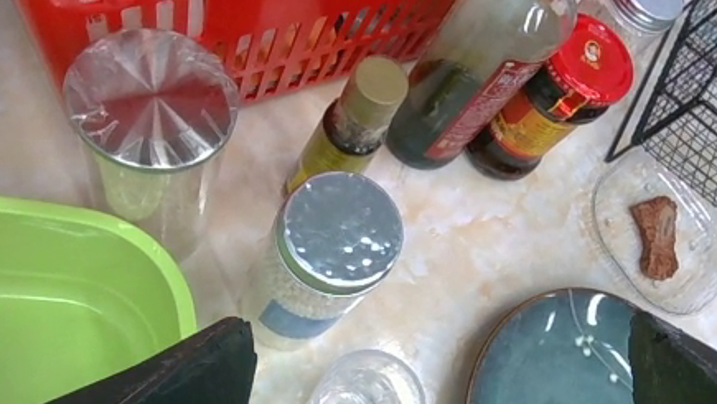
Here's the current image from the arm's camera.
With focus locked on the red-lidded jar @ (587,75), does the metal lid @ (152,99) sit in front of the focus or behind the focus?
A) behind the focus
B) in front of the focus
B)

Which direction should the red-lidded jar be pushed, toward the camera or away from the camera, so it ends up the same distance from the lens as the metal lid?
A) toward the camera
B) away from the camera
A)

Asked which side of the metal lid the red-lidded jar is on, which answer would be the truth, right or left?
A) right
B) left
A)

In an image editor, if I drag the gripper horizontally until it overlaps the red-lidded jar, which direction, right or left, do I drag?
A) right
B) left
A)

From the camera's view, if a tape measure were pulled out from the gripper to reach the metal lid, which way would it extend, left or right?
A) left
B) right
A)

